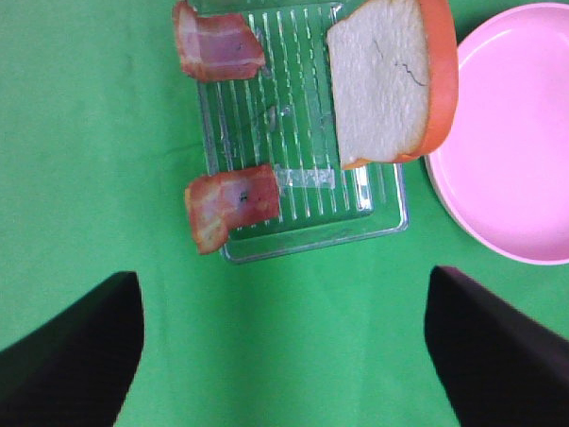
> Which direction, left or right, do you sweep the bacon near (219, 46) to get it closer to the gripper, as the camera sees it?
right
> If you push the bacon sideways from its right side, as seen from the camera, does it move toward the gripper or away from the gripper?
away from the gripper
